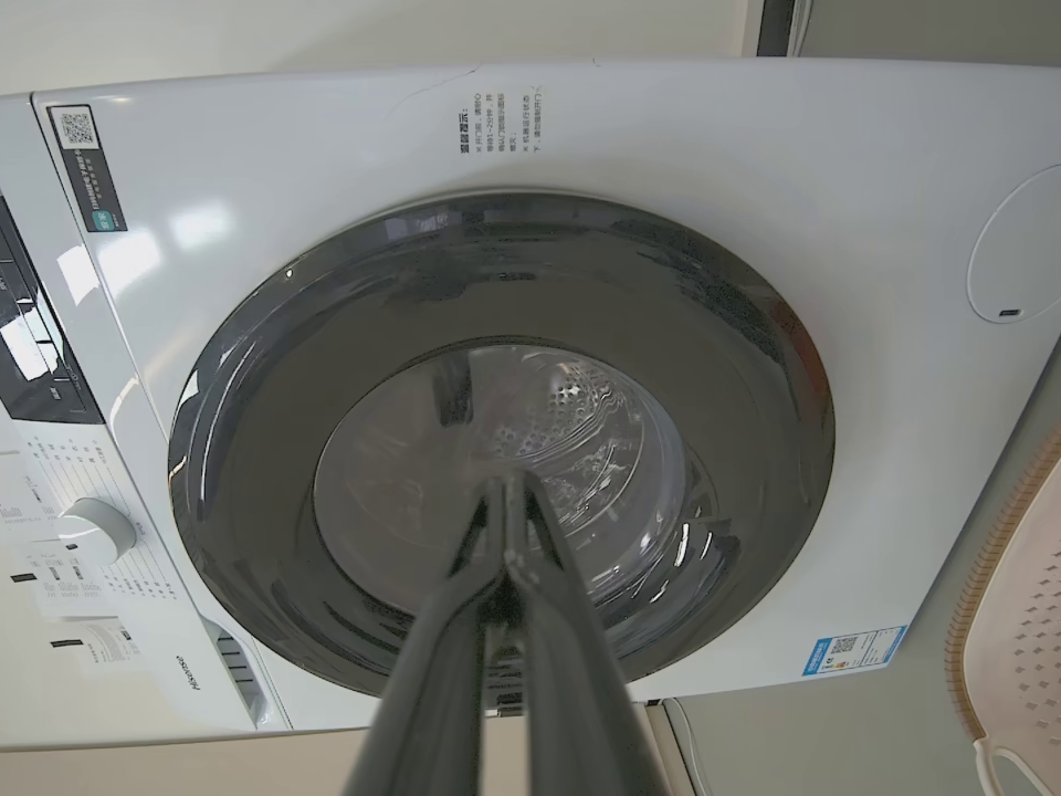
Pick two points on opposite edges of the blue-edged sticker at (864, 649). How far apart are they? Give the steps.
Real size ≈ 9.3 cm
Edge pixels: (808, 659), (897, 644)
Apparent size = √((897 − 808)² + (659 − 644)²) = 90 px
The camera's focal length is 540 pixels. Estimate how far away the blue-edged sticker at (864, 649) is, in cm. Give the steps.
Distance from the camera = focal length × real size ÷ apparent size = 540 × 9.3 ÷ 90 = 55.8 cm
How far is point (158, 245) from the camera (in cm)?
28.7
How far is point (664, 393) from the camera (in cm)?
33.5
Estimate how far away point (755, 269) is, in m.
0.327
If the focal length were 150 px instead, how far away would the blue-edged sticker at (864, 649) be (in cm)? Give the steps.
Distance from the camera = focal length × real size ÷ apparent size = 150 × 9.3 ÷ 90 = 15.5 cm
